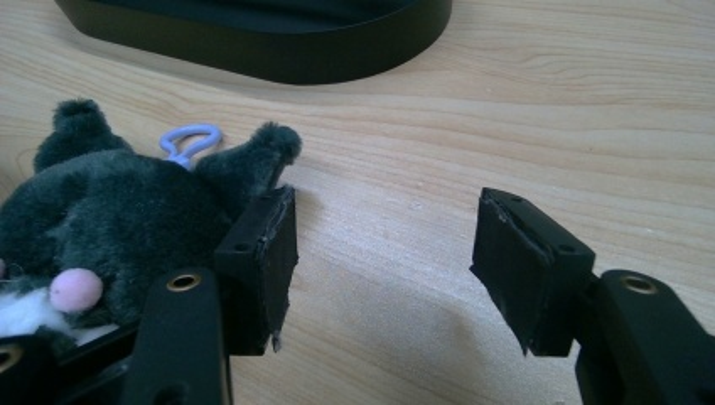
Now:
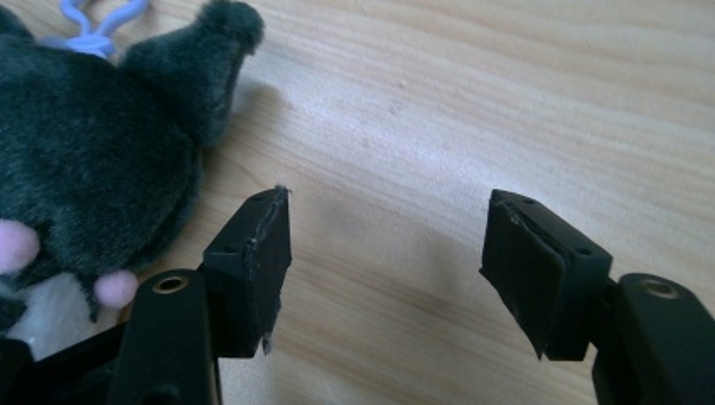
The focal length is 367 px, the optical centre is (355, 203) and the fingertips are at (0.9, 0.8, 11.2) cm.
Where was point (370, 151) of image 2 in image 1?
[390, 241]
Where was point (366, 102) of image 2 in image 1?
[387, 200]
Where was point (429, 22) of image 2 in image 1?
[441, 138]
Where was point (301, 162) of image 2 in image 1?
[328, 252]
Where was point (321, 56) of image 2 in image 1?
[350, 167]
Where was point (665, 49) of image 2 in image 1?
[668, 146]
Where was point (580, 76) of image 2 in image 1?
[588, 172]
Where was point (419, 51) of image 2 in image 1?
[433, 160]
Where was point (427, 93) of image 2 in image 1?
[441, 192]
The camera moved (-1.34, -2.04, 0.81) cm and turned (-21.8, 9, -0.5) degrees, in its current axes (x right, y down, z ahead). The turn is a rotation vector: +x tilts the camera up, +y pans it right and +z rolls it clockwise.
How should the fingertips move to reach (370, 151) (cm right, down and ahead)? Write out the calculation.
Match in image 1: (390, 241)
Lens distortion: small
With the camera's turn undone = (390, 241) rotated by (21.8, -9, 0.5) degrees = (332, 98)
Parallax in y = 98 − 151 = -53 px
Pixels from centre = 98 − 203 = -105 px
Depth = (focal length × move down − pixels from centre × move ahead) ÷ parallax = (367 × (-2.04) − (-105) × 0.81) ÷ (-53) = (-748.68 − (-85.05)) ÷ (-53) = -663.63 ÷ (-53) = 12.5 cm
Right of the camera = (x − centre x) × depth ÷ focal length = (370 − 355) × 12.5 ÷ 367 = 0.5 cm
Down from the camera = (y − centre y) × depth ÷ focal length = (151 − 203) × 12.5 ÷ 367 = -1.8 cm
From the fingertips = (right, down, depth) − fingertips = (0.5, -1.8, 12.5) − (0.9, 0.8, 11.2) = (-0.4, -2.6, 1.3) cm
Is that point where the fingertips would close? no
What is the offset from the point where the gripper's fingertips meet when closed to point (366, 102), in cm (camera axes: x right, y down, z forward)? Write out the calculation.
Match in image 1: (387, 200)
Lens distortion: small
With the camera's turn undone = (387, 200) rotated by (21.8, -9, 0.5) degrees = (329, 53)
Parallax in y = 53 − 102 = -49 px
Pixels from centre = 53 − 203 = -150 px
Depth = (focal length × move down − pixels from centre × move ahead) ÷ parallax = (367 × (-2.04) − (-150) × 0.81) ÷ (-49) = (-748.68 − (-121.5)) ÷ (-49) = -627.18 ÷ (-49) = 12.8 cm
Right of the camera = (x − centre x) × depth ÷ focal length = (366 − 355) × 12.8 ÷ 367 = 0.4 cm
Down from the camera = (y − centre y) × depth ÷ focal length = (102 − 203) × 12.8 ÷ 367 = -3.5 cm
From the fingertips = (right, down, depth) − fingertips = (0.4, -3.5, 12.8) − (0.9, 0.8, 11.2) = (-0.5, -4.3, 1.6) cm
Is that point where the fingertips would close? no
